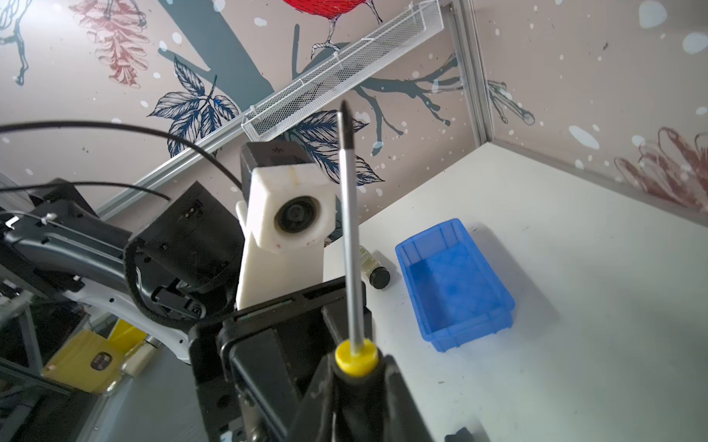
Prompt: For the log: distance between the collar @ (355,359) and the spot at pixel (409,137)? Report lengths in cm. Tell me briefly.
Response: Approximately 71.7 centimeters.

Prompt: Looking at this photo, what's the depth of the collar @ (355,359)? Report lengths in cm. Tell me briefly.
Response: 8.4 centimeters, roughly.

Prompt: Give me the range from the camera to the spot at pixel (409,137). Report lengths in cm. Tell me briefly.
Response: 73.2 centimeters from the camera.

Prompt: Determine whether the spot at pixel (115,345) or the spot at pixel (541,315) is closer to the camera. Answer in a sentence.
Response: That's the spot at pixel (541,315).

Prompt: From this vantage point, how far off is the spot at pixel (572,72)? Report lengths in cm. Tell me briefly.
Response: Looks like 46.4 centimeters.

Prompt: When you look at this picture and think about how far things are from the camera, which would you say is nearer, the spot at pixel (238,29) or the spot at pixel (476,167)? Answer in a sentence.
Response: The closer one is the spot at pixel (238,29).

